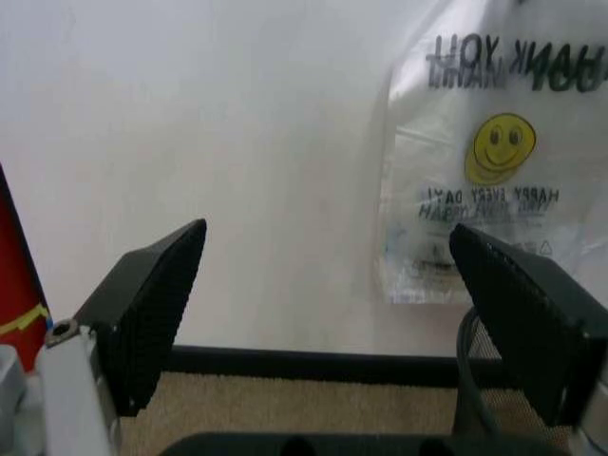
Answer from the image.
### how far away is point (577, 146) from the camera in this shot
Use a full sentence.
Point (577, 146) is at a depth of 42.8 cm.

### how far away is point (259, 266) from the camera in this shot
Use a full sentence.
Point (259, 266) is at a depth of 54.8 cm.

### how far away is the bag at (484, 190) from the camera in this shot
Use a full sentence.
The bag at (484, 190) is at a depth of 44.5 cm.

### how far away is point (433, 174) from the camera in this shot
Use a full sentence.
Point (433, 174) is at a depth of 43.3 cm.

